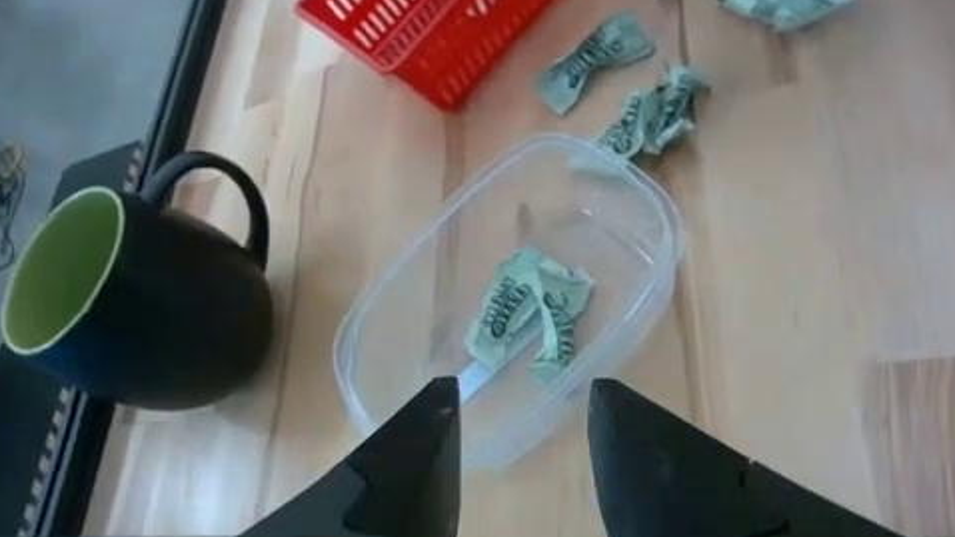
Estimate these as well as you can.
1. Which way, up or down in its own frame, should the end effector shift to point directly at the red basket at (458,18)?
up
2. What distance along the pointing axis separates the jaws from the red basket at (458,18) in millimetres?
258 millimeters
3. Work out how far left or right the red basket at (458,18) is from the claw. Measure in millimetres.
16 millimeters left
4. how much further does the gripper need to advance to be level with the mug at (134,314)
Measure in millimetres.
167 millimeters
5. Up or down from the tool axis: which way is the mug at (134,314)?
down
